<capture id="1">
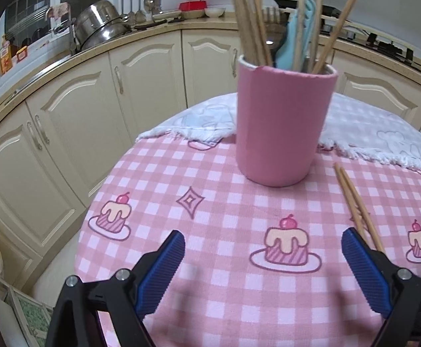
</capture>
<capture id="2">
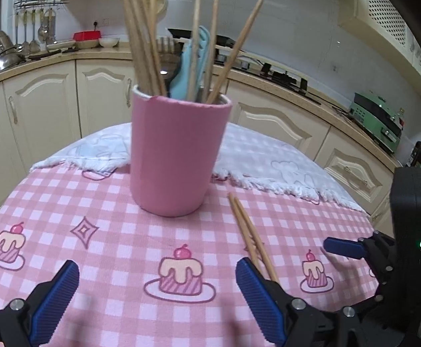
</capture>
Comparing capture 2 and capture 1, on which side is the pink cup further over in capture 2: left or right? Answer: Left
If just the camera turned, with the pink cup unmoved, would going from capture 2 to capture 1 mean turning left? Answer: Yes
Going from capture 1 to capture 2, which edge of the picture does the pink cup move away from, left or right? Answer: Right
